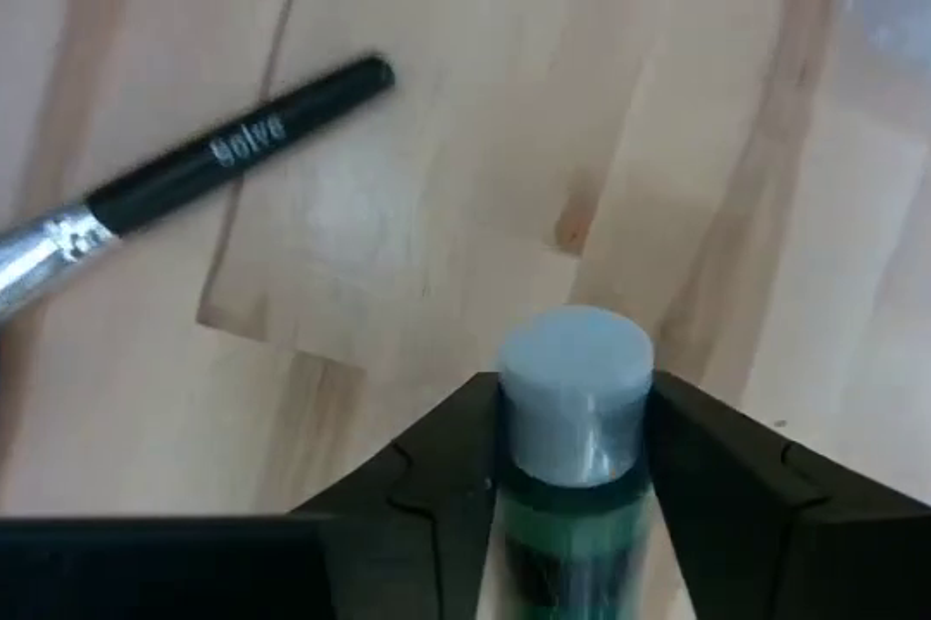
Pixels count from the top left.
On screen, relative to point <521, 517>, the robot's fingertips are higher.
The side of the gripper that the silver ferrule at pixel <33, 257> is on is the left.
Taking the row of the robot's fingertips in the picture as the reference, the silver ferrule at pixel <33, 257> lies above it.
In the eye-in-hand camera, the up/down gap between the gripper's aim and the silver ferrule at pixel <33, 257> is 2.4 cm up.
